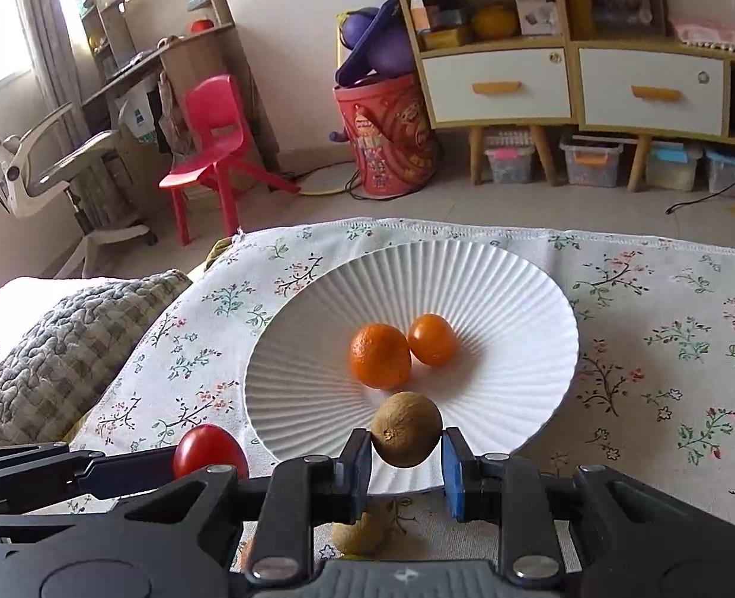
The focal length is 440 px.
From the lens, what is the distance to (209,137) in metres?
1.42

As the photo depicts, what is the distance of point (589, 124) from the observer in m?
0.91

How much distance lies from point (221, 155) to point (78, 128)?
1.00 m

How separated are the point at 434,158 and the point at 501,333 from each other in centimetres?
108.5

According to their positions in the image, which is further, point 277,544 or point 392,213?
point 392,213

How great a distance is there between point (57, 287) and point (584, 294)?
62.9 cm

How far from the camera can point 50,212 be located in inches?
55.44

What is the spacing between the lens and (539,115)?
0.96 metres

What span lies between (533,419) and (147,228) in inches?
68.71

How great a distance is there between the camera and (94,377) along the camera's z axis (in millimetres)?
402

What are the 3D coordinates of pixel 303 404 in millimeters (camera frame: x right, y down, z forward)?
(-40, 64, 265)

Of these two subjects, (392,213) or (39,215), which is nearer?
(392,213)

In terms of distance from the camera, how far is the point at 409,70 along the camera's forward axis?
3.524 feet

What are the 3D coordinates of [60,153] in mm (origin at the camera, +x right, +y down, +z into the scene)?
(-1441, -702, 1611)

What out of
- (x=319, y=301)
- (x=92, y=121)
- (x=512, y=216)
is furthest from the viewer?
(x=92, y=121)

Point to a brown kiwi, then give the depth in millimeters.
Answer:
(406, 428), 136 millimeters

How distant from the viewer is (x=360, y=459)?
11.3 cm

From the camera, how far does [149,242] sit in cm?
161.6
